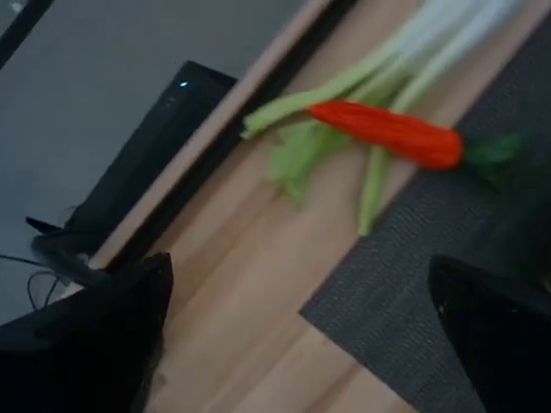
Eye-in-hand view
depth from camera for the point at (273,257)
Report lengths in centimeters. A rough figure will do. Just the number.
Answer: 38
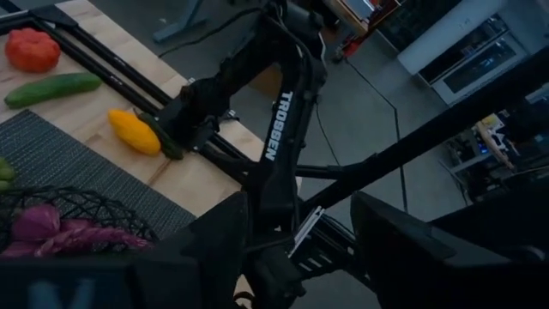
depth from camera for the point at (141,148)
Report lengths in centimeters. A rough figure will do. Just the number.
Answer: 55
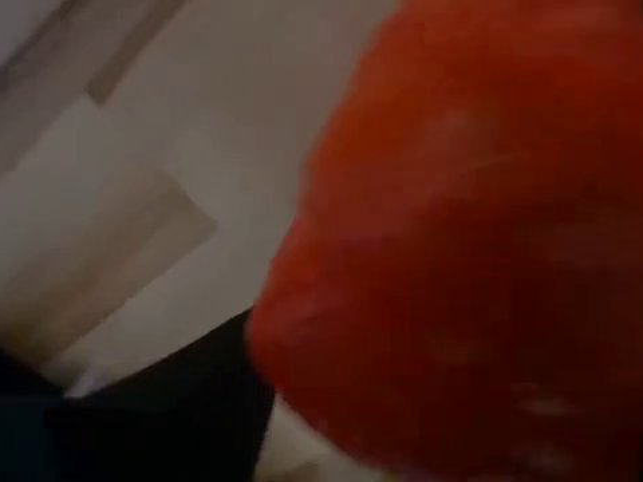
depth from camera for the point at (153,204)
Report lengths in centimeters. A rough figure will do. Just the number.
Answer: 12
